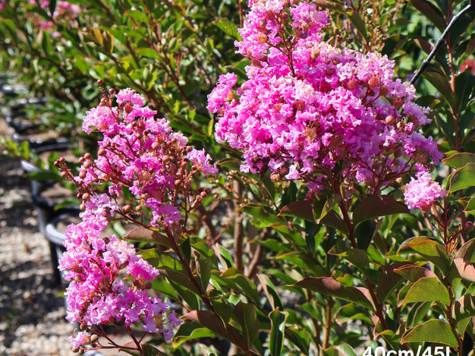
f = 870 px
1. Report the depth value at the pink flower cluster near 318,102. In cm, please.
82 cm
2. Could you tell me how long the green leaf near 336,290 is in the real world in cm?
8 cm
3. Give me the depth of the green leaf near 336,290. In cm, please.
84 cm
